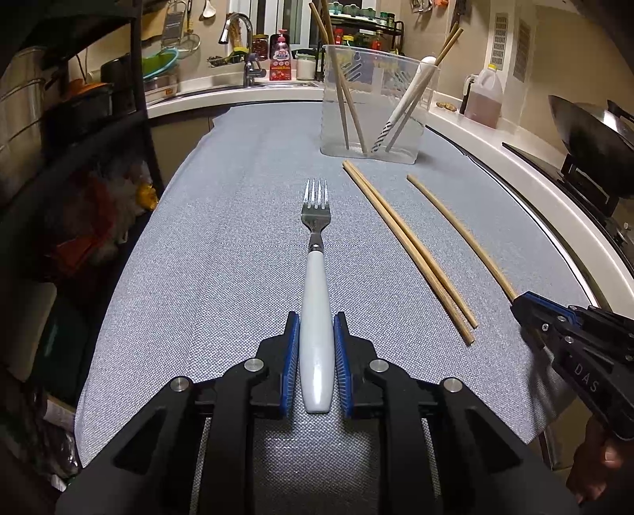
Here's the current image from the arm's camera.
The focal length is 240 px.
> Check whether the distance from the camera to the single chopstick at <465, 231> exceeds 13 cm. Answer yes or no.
Yes
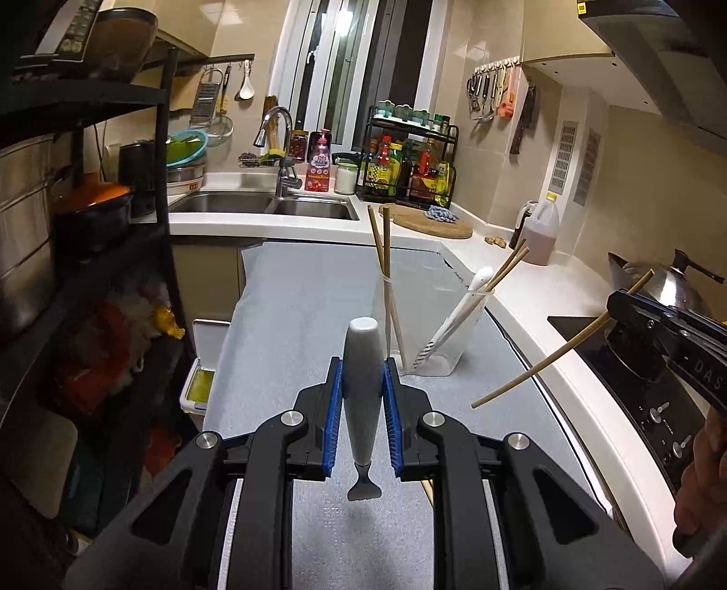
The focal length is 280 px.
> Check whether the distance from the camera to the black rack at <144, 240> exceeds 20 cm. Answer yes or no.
Yes
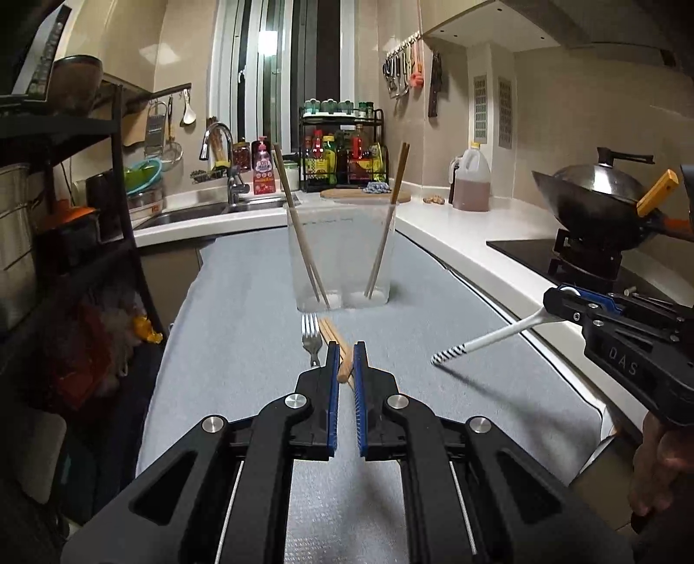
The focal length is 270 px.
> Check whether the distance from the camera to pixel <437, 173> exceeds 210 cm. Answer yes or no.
No
